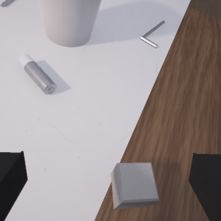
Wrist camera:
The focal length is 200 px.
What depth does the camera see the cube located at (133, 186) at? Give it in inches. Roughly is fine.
5 in

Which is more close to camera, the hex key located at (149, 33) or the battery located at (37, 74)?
The battery

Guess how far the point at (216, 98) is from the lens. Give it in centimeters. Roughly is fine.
25 cm

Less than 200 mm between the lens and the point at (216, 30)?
No

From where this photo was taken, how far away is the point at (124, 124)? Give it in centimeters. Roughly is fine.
20 cm

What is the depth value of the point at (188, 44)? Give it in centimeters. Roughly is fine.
31 cm

